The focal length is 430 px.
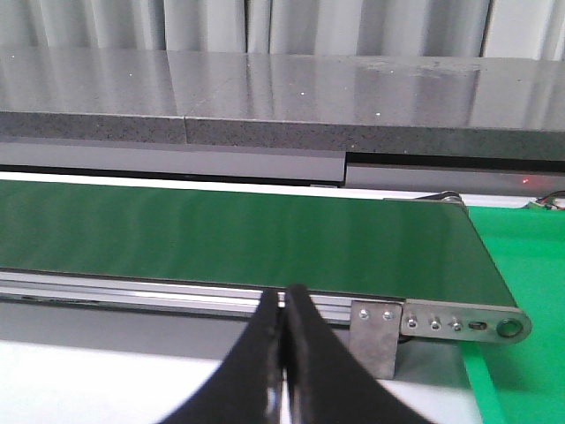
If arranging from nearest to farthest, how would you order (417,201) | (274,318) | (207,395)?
(207,395) < (274,318) < (417,201)

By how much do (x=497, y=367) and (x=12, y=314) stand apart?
403mm

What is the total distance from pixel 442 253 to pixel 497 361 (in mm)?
89

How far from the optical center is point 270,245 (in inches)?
14.04

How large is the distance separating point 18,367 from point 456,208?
1.297 feet

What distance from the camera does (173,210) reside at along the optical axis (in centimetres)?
41.0

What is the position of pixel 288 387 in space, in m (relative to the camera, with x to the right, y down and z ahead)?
(0.002, 0.041, 0.096)

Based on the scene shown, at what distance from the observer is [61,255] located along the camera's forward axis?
1.123 feet

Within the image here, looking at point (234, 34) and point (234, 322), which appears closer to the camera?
point (234, 322)

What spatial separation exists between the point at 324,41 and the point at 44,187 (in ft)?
3.001

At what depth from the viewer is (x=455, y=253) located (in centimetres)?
34.7

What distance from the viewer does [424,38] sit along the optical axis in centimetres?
113.8

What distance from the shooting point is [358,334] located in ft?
1.010

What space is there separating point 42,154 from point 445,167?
586 millimetres

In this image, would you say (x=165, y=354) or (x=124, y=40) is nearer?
(x=165, y=354)

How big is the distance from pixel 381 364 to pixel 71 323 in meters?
0.260

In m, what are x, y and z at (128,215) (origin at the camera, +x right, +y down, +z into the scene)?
(-0.139, 0.012, 0.401)

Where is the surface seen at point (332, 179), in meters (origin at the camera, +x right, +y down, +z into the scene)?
(0.076, -0.032, 0.630)

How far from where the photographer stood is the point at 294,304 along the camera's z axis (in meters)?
0.100

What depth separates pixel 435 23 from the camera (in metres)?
1.128

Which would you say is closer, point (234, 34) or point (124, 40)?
point (234, 34)

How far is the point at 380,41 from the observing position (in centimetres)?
117.5

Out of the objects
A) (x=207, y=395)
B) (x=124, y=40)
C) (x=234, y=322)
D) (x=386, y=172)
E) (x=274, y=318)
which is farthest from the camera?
(x=124, y=40)
